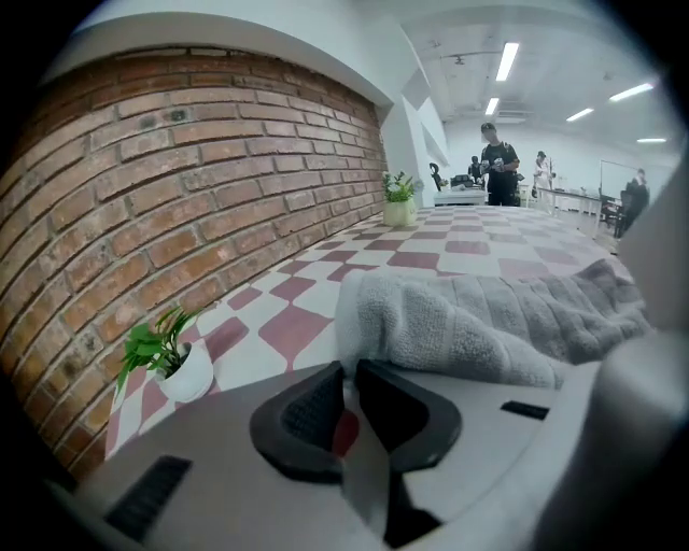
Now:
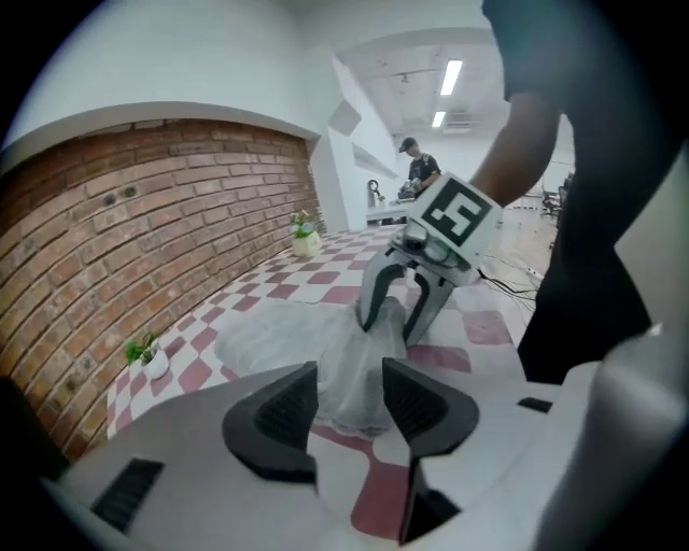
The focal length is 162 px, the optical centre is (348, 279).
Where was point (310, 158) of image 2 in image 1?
[381, 128]
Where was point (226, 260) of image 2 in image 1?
[299, 222]
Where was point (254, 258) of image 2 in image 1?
[329, 226]
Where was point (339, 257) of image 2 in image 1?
[460, 227]
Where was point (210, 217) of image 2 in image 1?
[282, 164]
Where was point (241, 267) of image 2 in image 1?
[315, 233]
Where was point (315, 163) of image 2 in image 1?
[386, 133]
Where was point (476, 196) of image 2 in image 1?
moved
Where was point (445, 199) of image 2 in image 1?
moved
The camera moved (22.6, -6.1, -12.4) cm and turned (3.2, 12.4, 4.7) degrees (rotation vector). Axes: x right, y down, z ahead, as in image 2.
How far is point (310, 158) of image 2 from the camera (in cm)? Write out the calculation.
In image 1: (381, 128)
Lens distortion: too large to triangulate
Estimated depth ≈ 100.8 cm
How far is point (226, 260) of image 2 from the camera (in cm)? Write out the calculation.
In image 1: (299, 222)
Lens distortion: too large to triangulate
Estimated depth ≈ 56.6 cm
